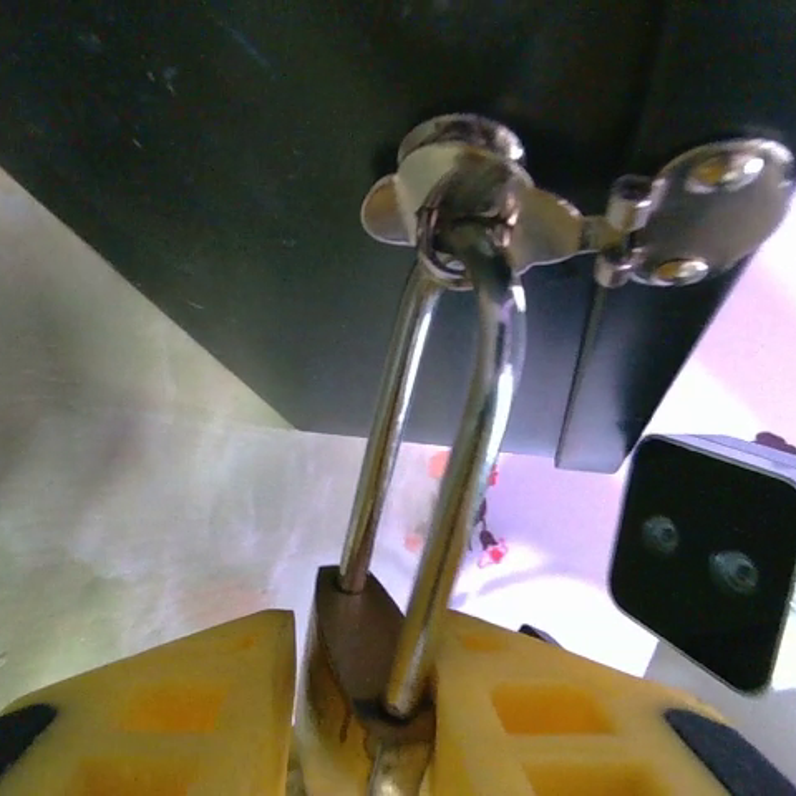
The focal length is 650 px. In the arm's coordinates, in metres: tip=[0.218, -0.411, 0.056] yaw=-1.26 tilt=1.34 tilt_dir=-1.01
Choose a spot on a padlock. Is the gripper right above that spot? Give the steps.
Padlock: pixel (349, 637)
Spot straight below the gripper: (105, 562)
Gap right in the picture ≈ -0.014 m, after correcting for the viewing angle (in raw pixels, the point is right of the landing spot)
Gap up in the picture ≈ 0.005 m, after correcting for the viewing angle (in raw pixels, the point is below the landing spot)
Picture right, in the arm's axes = (cos(yaw), sin(yaw)) = (cos(-1.26), sin(-1.26)) = (0.306, -0.952)
Picture up, in the arm's axes = (-sin(yaw), cos(yaw)) = (0.952, 0.306)
Move = gap right * picture right + gap up * picture up = -0.014 * (0.306, -0.952) + 0.005 * (0.952, 0.306) = (0.000, 0.015) m
Goal = tip + move = (0.218, -0.411) + (0.000, 0.015) = (0.218, -0.396) m
Distance to move = sqrt(0.000^2 + 0.015^2) = 0.015 m
Lined up (within 0.02 m)? 0.015 < 0.02, so yes
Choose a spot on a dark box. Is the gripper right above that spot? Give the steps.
Dark box: pixel (231, 166)
Spot straight below the gripper: (105, 562)
Gap right in the picture ≈ -0.018 m, after correcting for the viewing angle (in raw pixels, the point is right of the landing spot)
Gap up in the picture ≈ 0.058 m
Picture right, in the arm's axes = (cos(yaw), sin(yaw)) = (cos(-1.26), sin(-1.26)) = (0.306, -0.952)
Picture up, in the arm's axes = (-sin(yaw), cos(yaw)) = (0.952, 0.306)
Move = gap right * picture right + gap up * picture up = -0.018 * (0.306, -0.952) + 0.058 * (0.952, 0.306) = (0.050, 0.035) m
Goal = tip + move = (0.218, -0.411) + (0.050, 0.035) = (0.268, -0.376) m
Distance to move = sqrt(0.050^2 + 0.035^2) = 0.061 m
Lined up (within 0.02 m)? 0.061 >= 0.02, so no
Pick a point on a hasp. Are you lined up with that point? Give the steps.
Hasp: pixel (553, 224)
Spot straight below the gripper: (105, 562)
Gap right in the picture ≈ -0.021 m, after correcting for the viewing angle (in raw pixels, the point is right of the landing spot)
Gap up in the picture ≈ 0.053 m
Picture right, in the arm's axes = (cos(yaw), sin(yaw)) = (cos(-1.26), sin(-1.26)) = (0.306, -0.952)
Picture up, in the arm's axes = (-sin(yaw), cos(yaw)) = (0.952, 0.306)
Move = gap right * picture right + gap up * picture up = -0.021 * (0.306, -0.952) + 0.053 * (0.952, 0.306) = (0.044, 0.036) m
Goal = tip + move = (0.218, -0.411) + (0.044, 0.036) = (0.262, -0.375) m
Distance to move = sqrt(0.044^2 + 0.036^2) = 0.057 m
Lined up (within 0.02 m)? 0.057 >= 0.02, so no
